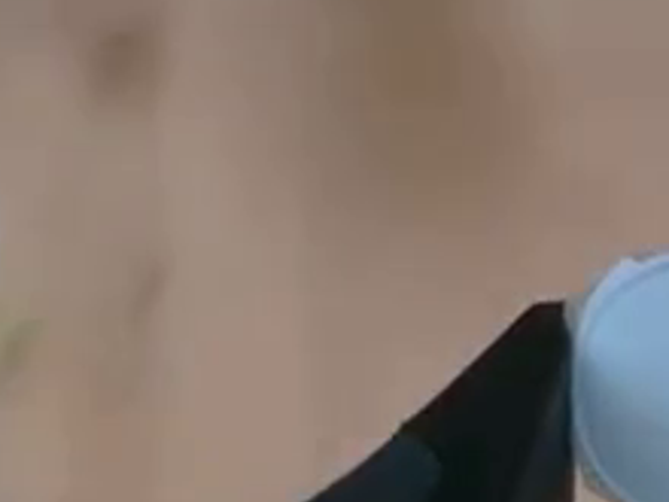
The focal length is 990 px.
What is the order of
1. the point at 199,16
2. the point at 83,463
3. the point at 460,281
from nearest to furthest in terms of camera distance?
the point at 83,463
the point at 460,281
the point at 199,16

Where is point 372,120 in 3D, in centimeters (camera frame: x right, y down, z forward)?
(1.5, -4.9, 37.7)

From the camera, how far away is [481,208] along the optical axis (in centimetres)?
36.4

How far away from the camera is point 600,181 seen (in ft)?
1.213

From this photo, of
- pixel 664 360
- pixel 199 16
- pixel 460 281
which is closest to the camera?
pixel 664 360

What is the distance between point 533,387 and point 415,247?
269mm

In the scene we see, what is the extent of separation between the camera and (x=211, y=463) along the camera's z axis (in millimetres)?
325

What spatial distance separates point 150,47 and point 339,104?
0.233 ft

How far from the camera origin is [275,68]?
0.384 meters

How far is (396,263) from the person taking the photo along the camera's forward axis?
0.353 metres

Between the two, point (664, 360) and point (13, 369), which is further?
point (13, 369)

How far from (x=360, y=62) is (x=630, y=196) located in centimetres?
11.7

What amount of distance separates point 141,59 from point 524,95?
143 millimetres

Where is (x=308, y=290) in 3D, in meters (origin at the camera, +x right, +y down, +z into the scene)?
(-0.007, 0.013, 0.348)

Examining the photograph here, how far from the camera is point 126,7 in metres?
0.392

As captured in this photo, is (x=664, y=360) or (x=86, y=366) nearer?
(x=664, y=360)

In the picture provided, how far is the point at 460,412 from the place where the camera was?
83mm

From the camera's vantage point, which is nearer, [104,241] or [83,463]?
[83,463]

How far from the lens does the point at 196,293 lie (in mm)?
347

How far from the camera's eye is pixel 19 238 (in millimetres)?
353

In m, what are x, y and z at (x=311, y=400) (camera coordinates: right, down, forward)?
(-0.006, 0.048, 0.333)

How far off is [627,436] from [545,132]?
0.299 meters

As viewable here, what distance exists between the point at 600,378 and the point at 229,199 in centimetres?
27.7
